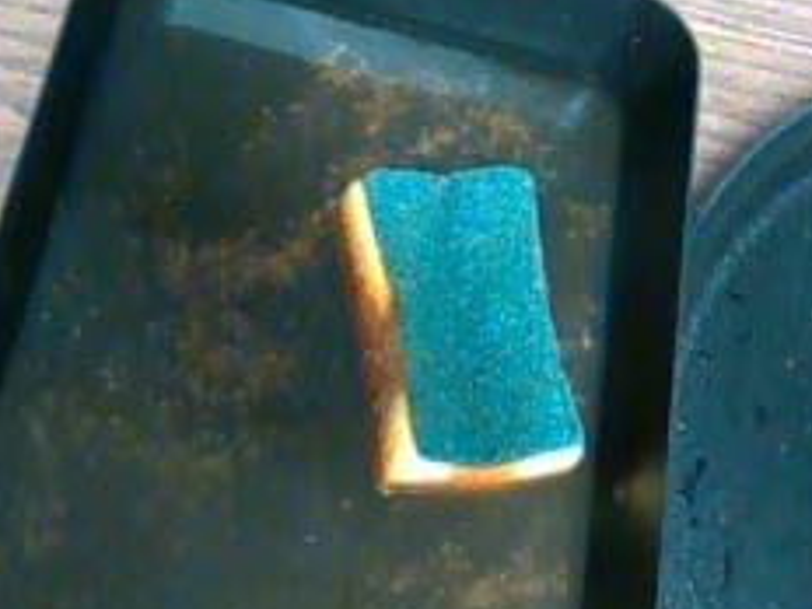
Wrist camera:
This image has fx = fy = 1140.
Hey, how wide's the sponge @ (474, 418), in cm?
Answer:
5.3 centimetres
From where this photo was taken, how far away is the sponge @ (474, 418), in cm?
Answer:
30.5 centimetres
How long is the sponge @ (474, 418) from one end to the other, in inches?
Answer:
3.6 inches
